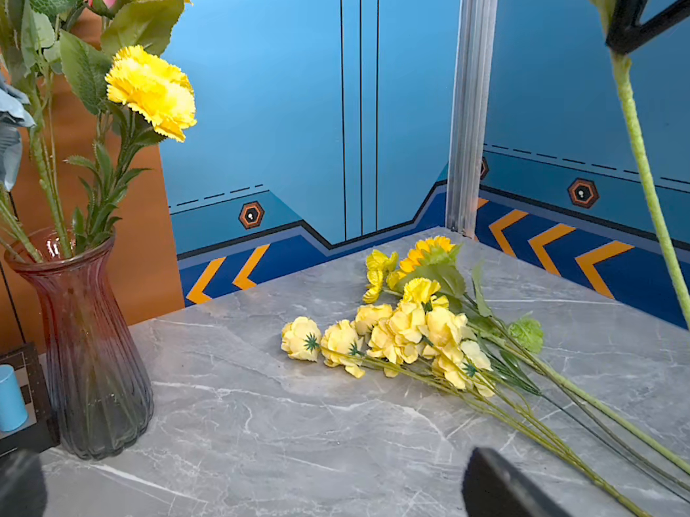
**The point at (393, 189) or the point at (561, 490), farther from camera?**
That would be the point at (393, 189).

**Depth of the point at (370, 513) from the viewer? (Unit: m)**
About 0.409 m from the camera.

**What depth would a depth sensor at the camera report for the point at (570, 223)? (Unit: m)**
Estimated at 0.814 m.

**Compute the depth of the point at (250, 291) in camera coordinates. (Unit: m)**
Roughly 0.720 m.

